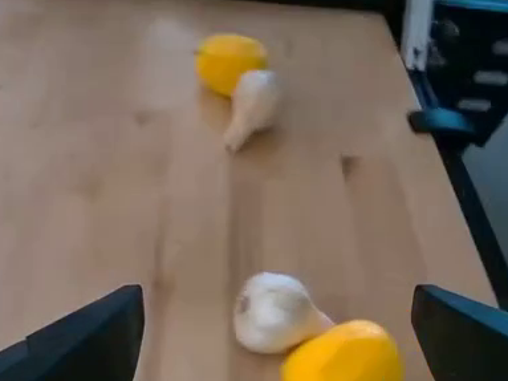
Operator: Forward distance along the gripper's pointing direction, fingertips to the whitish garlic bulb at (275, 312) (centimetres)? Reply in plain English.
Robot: Looking down the gripper's axis, the fingertips are behind the whitish garlic bulb at (275, 312) by 10.4 centimetres.
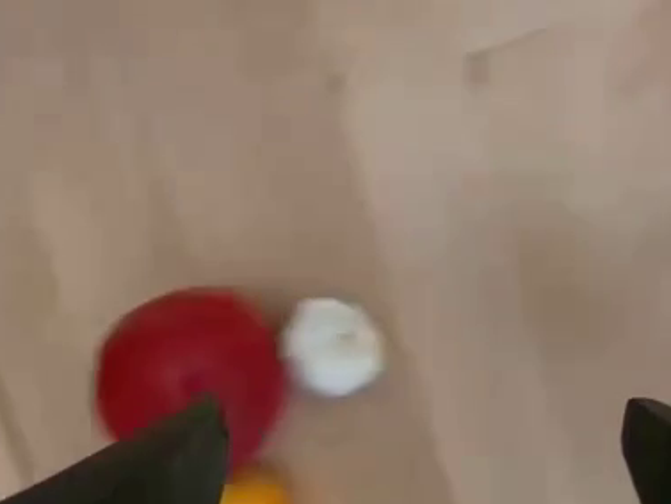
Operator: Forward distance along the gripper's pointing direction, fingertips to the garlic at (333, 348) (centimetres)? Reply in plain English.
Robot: Looking down the gripper's axis, the fingertips are behind the garlic at (333, 348) by 8.8 centimetres.
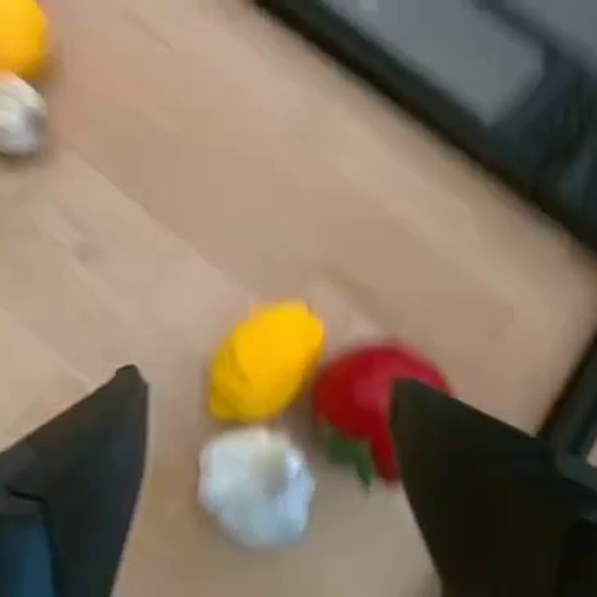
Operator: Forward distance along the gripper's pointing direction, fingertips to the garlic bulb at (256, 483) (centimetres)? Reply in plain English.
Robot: Looking down the gripper's axis, the fingertips are behind the garlic bulb at (256, 483) by 9.9 centimetres.
